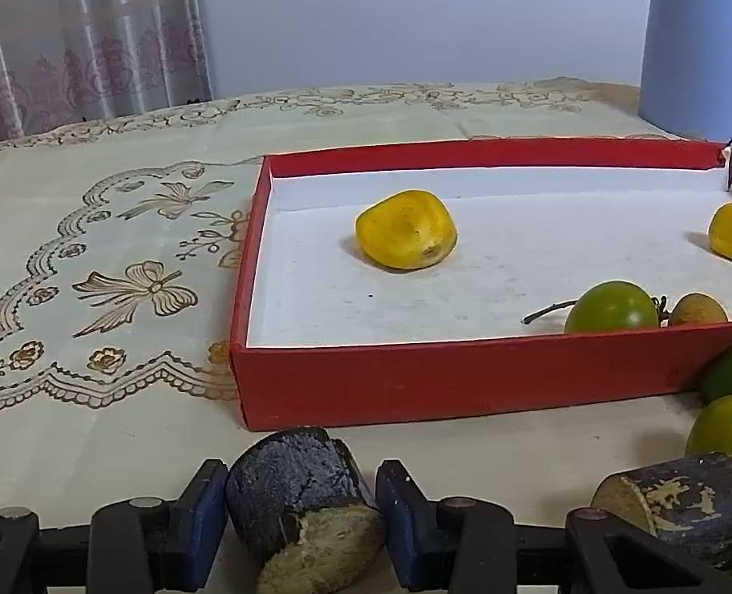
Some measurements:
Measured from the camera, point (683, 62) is 47.3 centimetres away.
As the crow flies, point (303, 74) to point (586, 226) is 108.8 centimetres.
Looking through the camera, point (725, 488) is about 12.4 centimetres away.
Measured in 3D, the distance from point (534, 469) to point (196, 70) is 134.3 centimetres.
